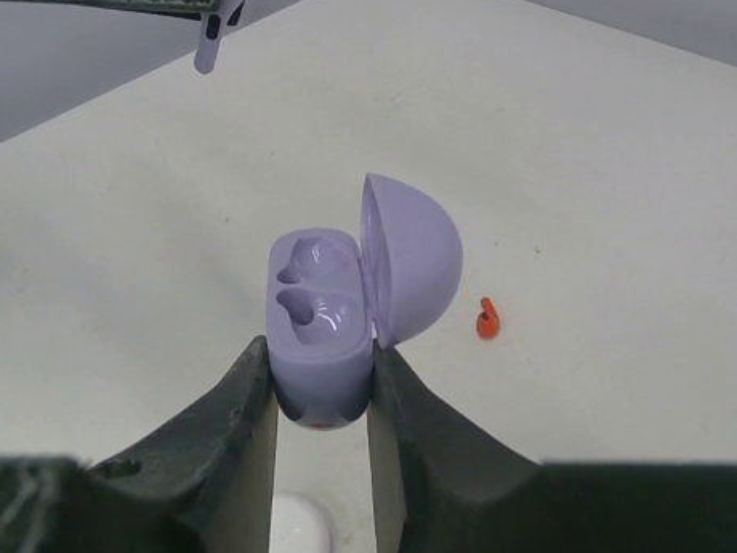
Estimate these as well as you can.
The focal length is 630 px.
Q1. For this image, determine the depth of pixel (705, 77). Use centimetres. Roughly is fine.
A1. 56

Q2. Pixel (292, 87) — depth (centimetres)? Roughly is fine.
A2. 62

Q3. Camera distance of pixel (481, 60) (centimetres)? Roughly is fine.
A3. 62

